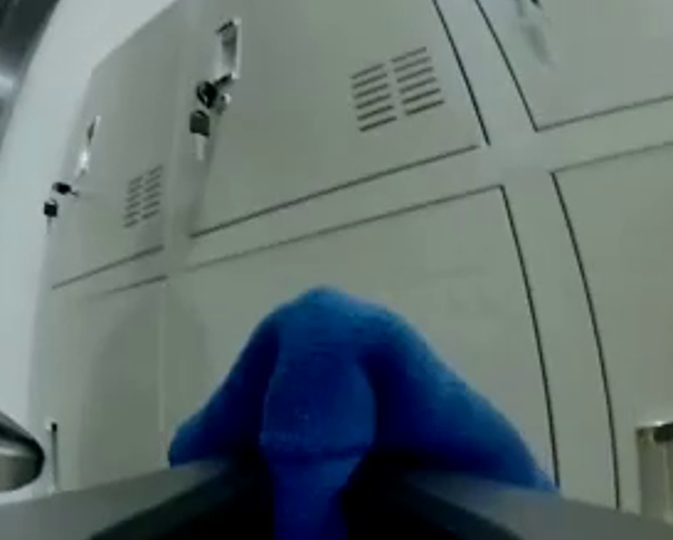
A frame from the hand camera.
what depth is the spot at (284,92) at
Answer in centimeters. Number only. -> 32.0
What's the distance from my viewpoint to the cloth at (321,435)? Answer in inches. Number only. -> 3.7
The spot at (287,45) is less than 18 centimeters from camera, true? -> no
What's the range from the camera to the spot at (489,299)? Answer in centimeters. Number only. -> 21.1
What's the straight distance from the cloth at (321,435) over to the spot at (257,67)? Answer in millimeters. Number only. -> 363
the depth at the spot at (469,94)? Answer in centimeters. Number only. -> 24.3
